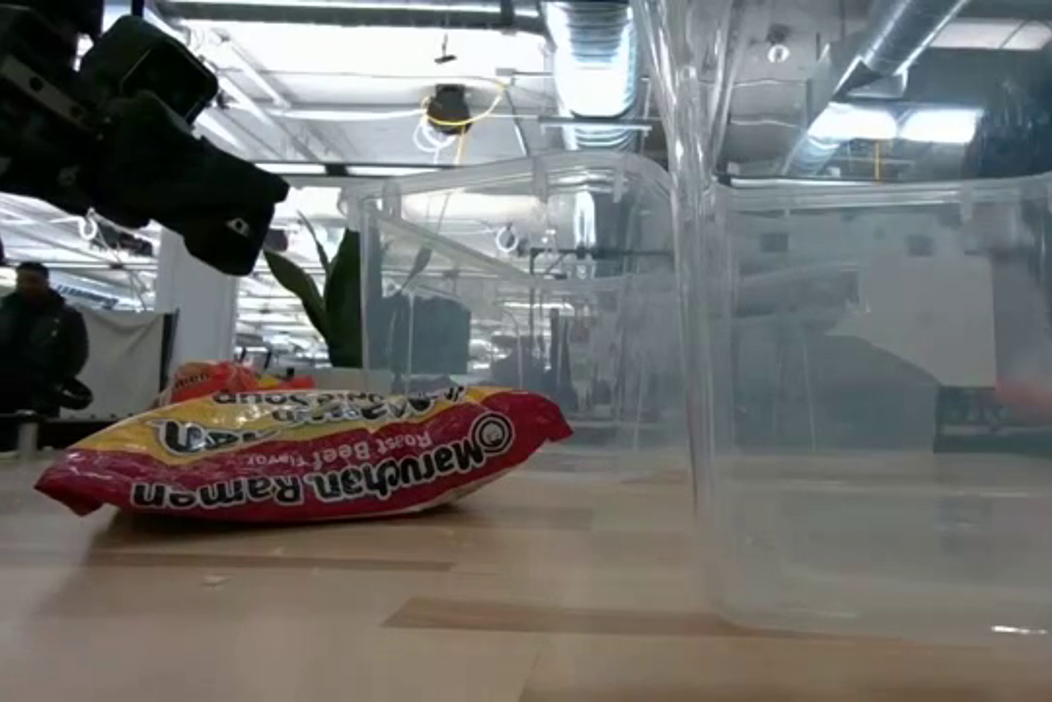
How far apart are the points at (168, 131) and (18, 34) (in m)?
0.069
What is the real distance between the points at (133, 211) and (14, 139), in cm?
8.7
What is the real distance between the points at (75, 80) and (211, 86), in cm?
7.0
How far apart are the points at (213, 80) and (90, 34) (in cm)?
7.8
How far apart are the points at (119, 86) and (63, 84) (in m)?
0.026
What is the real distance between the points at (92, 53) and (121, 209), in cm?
8.6
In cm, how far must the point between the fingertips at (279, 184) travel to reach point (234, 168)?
2.2
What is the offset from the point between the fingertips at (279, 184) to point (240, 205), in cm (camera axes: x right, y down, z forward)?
-2.4, 1.1, 0.4
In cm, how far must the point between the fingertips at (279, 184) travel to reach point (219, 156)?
3.2
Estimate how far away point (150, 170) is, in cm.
33.7
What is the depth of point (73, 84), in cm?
34.2
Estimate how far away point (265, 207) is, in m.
0.447
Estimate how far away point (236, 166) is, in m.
0.342
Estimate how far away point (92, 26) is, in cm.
39.1
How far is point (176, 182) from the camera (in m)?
0.333
